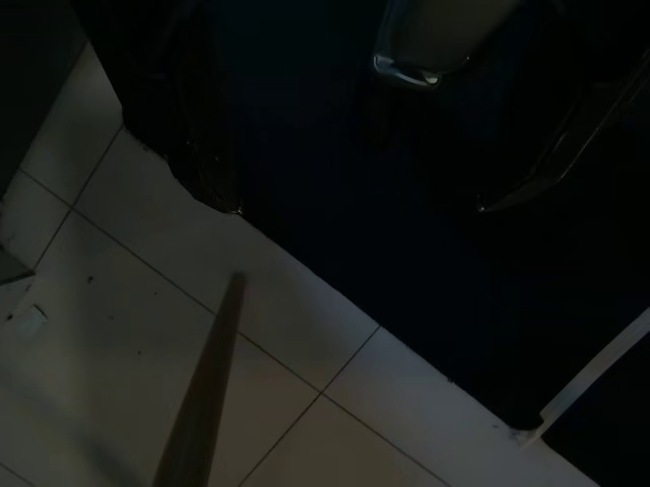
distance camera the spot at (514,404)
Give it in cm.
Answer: 73.0 centimetres
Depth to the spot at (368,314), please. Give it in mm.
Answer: 723 millimetres
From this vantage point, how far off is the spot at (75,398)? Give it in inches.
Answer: 32.6 inches
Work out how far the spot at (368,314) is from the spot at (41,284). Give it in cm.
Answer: 63.6 centimetres
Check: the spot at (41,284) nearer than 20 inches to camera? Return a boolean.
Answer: false
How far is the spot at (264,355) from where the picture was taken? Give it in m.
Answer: 0.759 metres
